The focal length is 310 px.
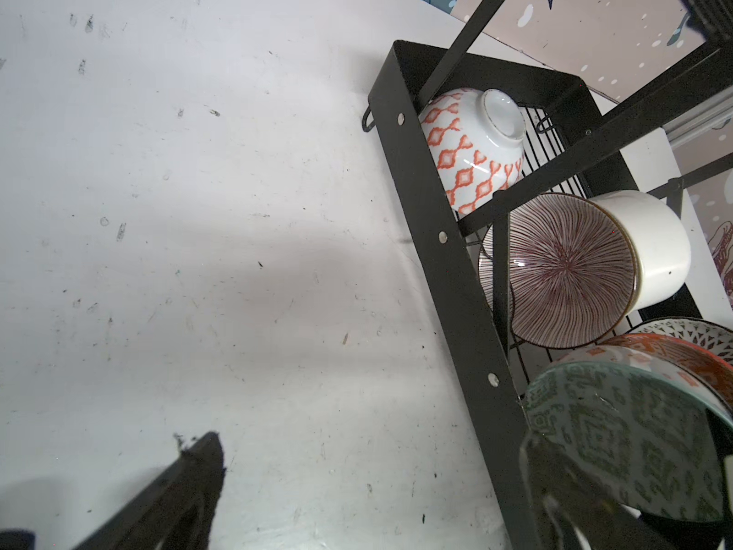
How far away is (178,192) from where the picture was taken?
8.40 inches

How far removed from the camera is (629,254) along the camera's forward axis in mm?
212

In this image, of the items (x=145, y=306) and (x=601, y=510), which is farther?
(x=145, y=306)

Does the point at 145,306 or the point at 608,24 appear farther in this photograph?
the point at 608,24

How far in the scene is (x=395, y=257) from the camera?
10.54 inches

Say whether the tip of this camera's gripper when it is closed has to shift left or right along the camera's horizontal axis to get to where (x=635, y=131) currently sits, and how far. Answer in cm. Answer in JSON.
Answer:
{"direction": "right", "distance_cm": 10.0}

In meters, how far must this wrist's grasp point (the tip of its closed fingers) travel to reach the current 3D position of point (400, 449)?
0.147

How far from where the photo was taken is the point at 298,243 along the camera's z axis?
0.777 ft

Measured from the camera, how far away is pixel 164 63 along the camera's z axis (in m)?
0.236

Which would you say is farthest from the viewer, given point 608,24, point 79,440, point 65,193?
point 608,24

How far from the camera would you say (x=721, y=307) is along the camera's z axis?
0.485 m

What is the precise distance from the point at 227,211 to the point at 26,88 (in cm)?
13.7

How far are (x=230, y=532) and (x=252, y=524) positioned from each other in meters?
0.011

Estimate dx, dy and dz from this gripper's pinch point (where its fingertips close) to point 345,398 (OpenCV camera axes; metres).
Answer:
(-0.015, 0.031, 0.123)

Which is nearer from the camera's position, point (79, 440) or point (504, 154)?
point (79, 440)

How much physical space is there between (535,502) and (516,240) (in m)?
0.207

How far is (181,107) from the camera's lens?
0.231m

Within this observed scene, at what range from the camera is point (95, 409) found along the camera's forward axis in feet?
0.549

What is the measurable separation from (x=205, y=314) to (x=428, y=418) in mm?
174

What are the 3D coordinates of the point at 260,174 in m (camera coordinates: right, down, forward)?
(-0.083, -0.073, 0.241)

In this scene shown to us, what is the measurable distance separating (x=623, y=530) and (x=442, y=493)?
0.639 ft

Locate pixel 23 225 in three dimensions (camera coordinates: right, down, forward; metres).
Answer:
(-0.194, -0.026, 0.177)

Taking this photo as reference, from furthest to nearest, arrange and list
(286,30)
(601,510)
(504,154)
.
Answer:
(286,30) → (504,154) → (601,510)

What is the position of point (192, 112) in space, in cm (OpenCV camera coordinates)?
(-13.2, -11.5, 23.3)

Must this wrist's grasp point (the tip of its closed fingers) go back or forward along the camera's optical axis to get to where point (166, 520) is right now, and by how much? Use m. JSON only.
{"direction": "back", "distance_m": 0.024}

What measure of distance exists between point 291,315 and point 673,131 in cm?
86.8

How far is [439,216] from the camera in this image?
21.3 cm
